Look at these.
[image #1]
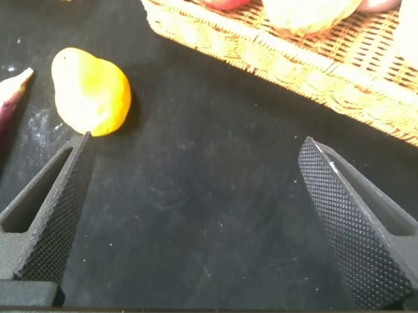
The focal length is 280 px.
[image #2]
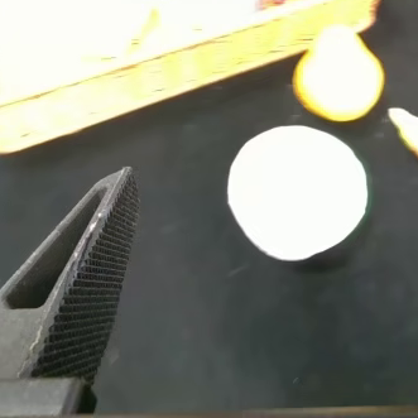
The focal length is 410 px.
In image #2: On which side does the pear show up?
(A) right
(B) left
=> (A) right
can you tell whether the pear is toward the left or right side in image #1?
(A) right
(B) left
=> (B) left
